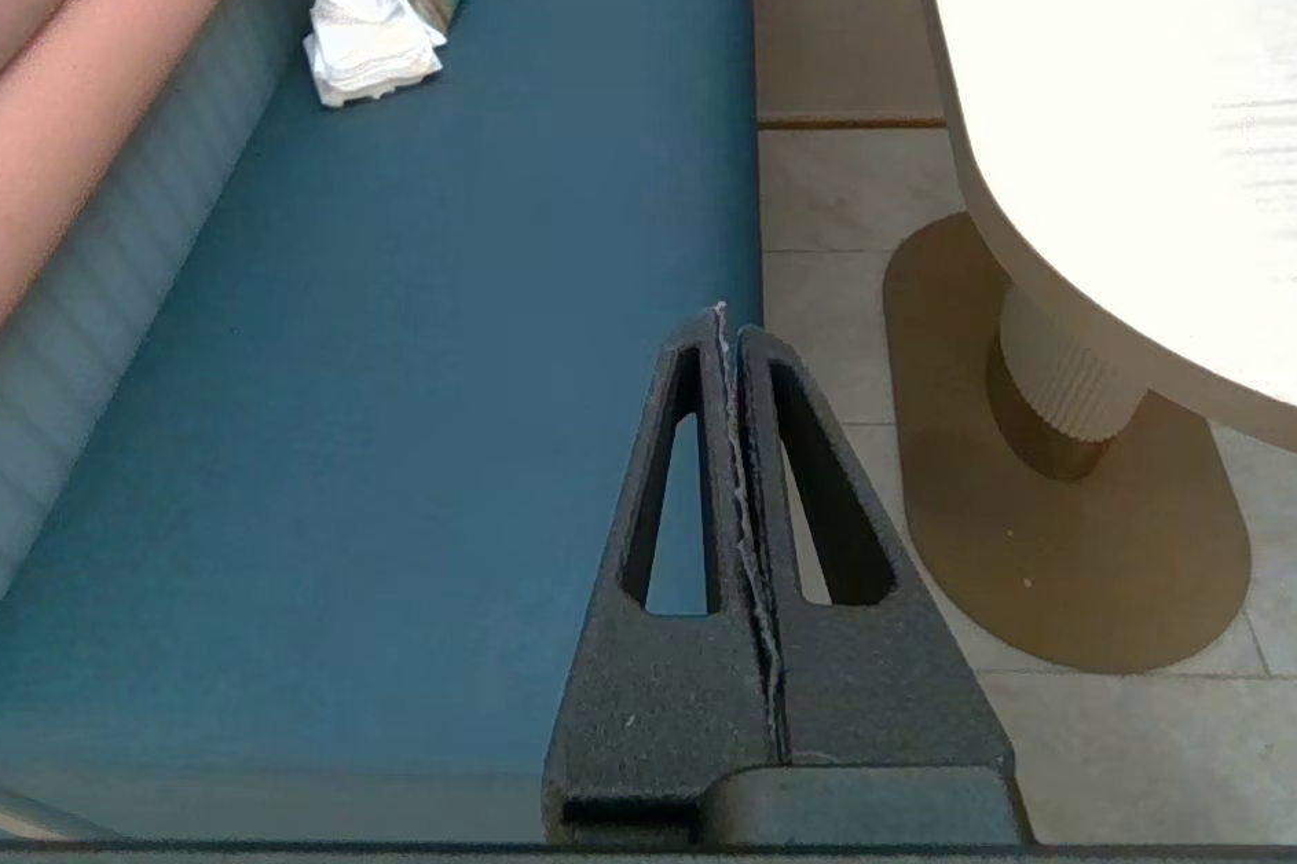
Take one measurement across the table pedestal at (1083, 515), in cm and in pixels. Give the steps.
Physical size ≈ 51.5 cm
Endpoints: (890, 350), (1220, 632)
Apparent size = √((1220 - 890)² + (632 - 350)²) = 434 px
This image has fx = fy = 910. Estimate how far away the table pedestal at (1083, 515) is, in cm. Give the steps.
Depth = focal length · physical size / apparent size = 910 · 51.5 / 434 = 108.0 cm
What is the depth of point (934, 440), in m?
1.18
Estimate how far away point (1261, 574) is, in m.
1.04
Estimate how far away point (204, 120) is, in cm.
84.4
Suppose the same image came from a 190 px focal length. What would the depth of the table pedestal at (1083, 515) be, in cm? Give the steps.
Depth = focal length · physical size / apparent size = 190 · 51.5 / 434 = 22.5 cm
